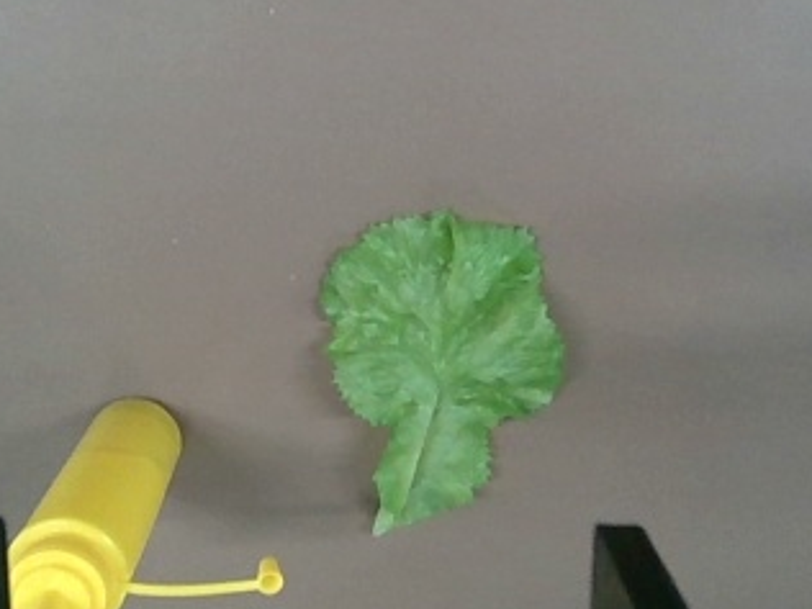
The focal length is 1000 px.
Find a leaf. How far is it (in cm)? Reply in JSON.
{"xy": [448, 348], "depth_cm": 49.5}
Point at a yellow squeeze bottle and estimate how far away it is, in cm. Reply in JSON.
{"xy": [75, 553], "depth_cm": 36.7}
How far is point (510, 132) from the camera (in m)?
0.49
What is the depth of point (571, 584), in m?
0.53
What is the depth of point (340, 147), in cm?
48.9
